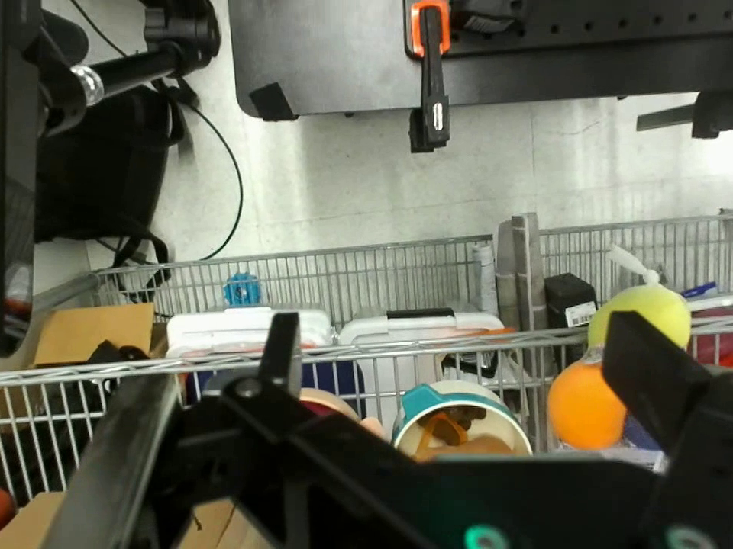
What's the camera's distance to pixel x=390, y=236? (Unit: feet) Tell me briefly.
About 4.2 ft from the camera.
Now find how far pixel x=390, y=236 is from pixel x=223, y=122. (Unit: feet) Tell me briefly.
That's roughly 1.5 ft.
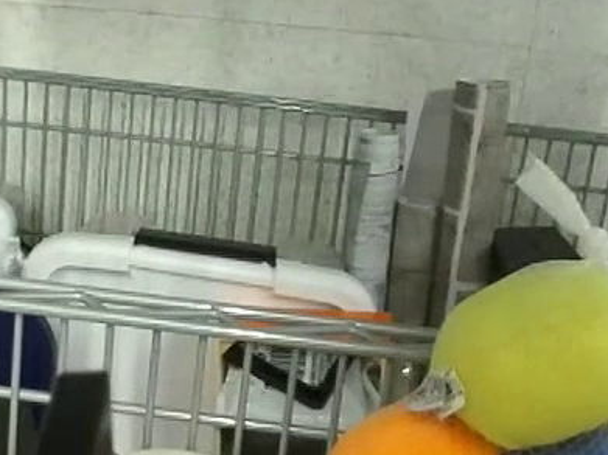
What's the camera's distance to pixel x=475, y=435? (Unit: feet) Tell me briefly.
About 1.5 ft from the camera.
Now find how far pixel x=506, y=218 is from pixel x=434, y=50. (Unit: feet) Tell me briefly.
That's roughly 0.7 ft.
